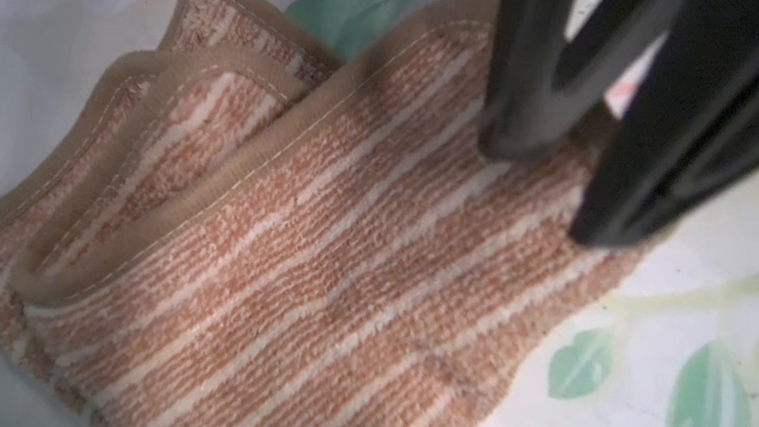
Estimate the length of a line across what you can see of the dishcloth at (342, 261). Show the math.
Real size ≈ 13.9 cm
Edges: (123, 57), (496, 405)
Size in the image = sqrt((496 - 123)^2 + (405 - 57)^2) = 510 px
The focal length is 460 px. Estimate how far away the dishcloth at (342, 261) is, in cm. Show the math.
Distance = focal length * real size / size in the image = 460 * 13.9 / 510 = 12.5 cm
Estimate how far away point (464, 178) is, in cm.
11.4
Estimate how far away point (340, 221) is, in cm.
12.3
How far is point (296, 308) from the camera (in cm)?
12.1
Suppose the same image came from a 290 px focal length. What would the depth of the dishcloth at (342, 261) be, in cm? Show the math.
Distance = focal length * real size / size in the image = 290 * 13.9 / 510 = 7.9 cm
